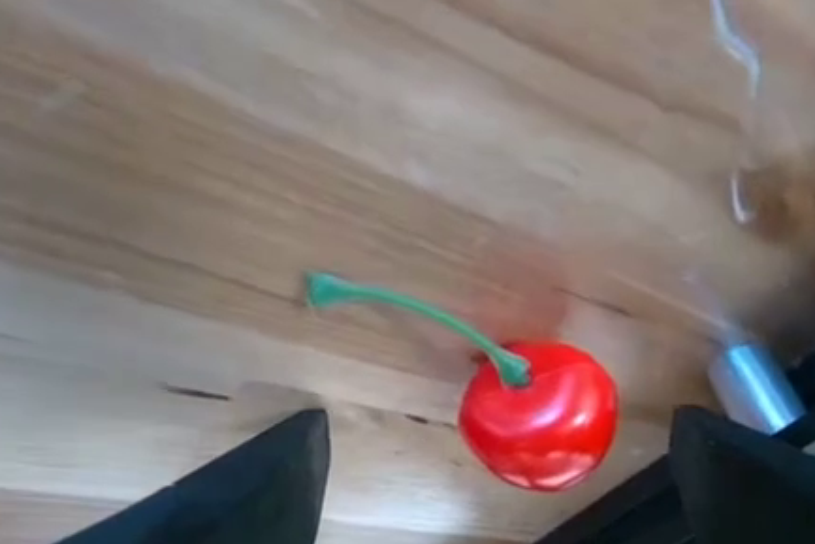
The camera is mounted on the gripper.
(1) Find the distance between the red cherry located at [537, 428] and the camera. Round it.
Solution: Estimated at 4 inches.
